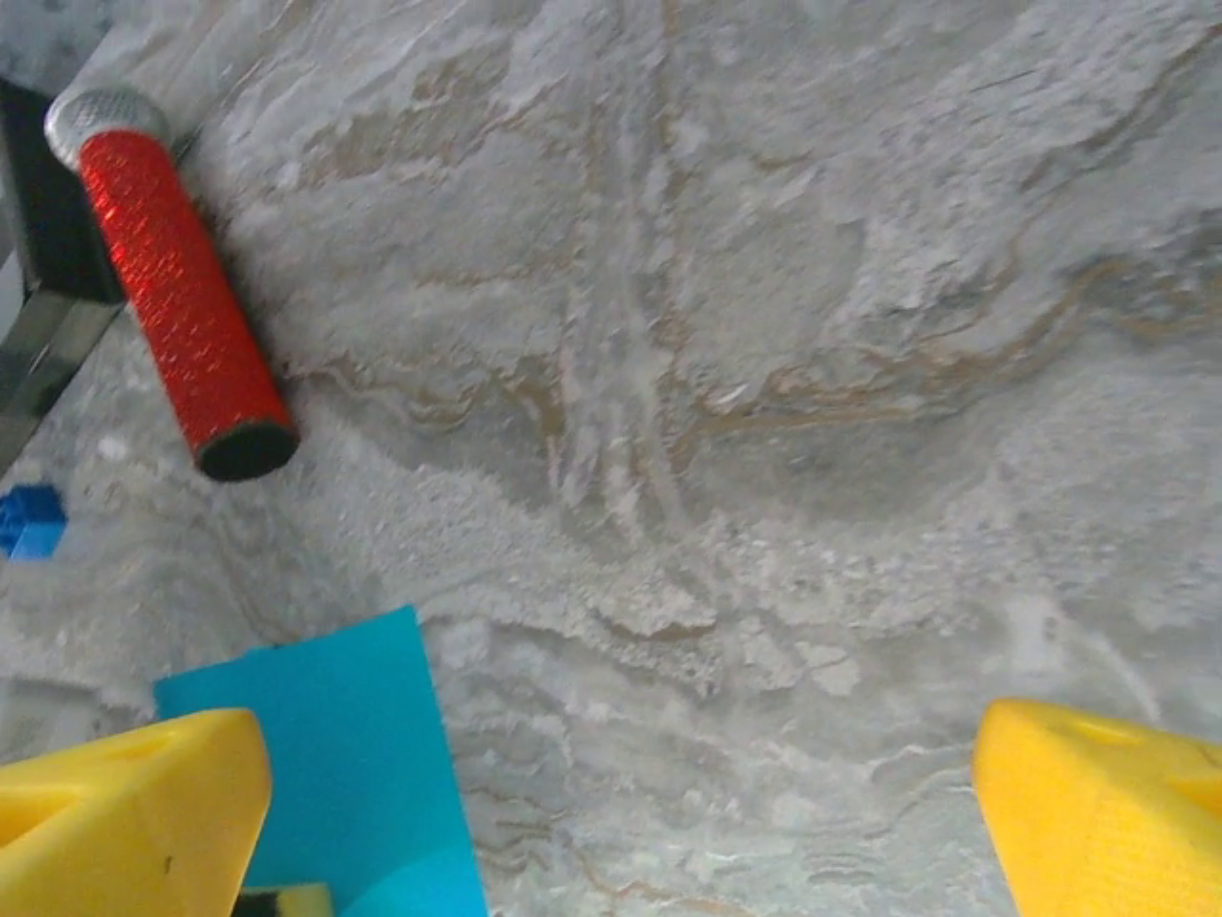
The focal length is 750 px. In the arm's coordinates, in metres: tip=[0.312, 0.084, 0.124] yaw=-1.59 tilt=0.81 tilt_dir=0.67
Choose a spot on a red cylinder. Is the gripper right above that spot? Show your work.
Red cylinder: pixel (172, 306)
Where the gripper would land: (864, 653)
Error right in the image ≈ -0.259 m
Error up in the image ≈ 0.133 m
Image right, in the arm's axes = (cos(yaw), sin(yaw)) = (cos(-1.59), sin(-1.59)) = (-0.019, -1.000)
Image up, in the arm's axes = (-sin(yaw), cos(yaw)) = (1.000, -0.019)
Move = error right × image right + error up × image up = -0.259 × (-0.019, -1.000) + 0.133 × (1.000, -0.019) = (0.138, 0.256) m
New position = tip + move = (0.312, 0.084) + (0.138, 0.256) = (0.450, 0.340) m
Length of the move = √(0.138² + 0.256²) = 0.291 m
Lined up (within 0.02 m)? 0.291 ≥ 0.02, so no
